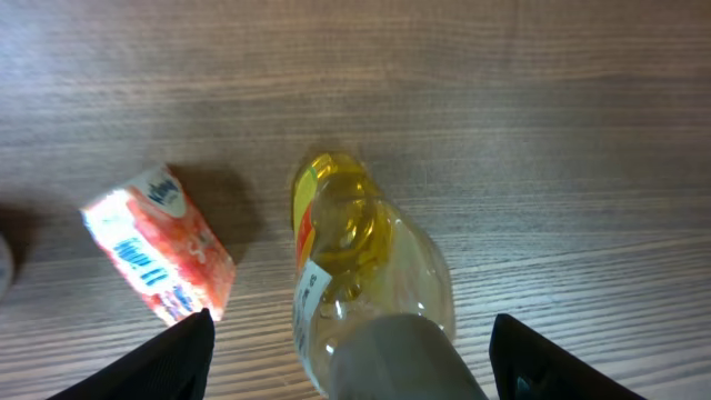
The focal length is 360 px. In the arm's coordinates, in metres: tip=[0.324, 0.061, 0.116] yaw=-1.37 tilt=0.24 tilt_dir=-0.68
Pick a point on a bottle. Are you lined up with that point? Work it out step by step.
Bottle: pixel (371, 267)
Where the gripper would land: (313, 200)
Error right in the picture: about 0.005 m
Error up in the picture: about 0.016 m, ignoring height (the point only appears below the landing spot because of the viewpoint)
Picture right, in the arm's axes = (cos(yaw), sin(yaw)) = (cos(-1.37), sin(-1.37)) = (0.199, -0.980)
Picture up, in the arm's axes = (-sin(yaw), cos(yaw)) = (0.980, 0.199)
Move = error right * picture right + error up * picture up = 0.005 * (0.199, -0.980) + 0.016 * (0.980, 0.199) = (0.017, -0.002) m
Goal = tip + move = (0.324, 0.061) + (0.017, -0.002) = (0.341, 0.059) m
Length of the move = sqrt(0.017^2 + (-0.002)^2) = 0.017 m
Lined up (within 0.02 m)? 0.017 < 0.02, so yes
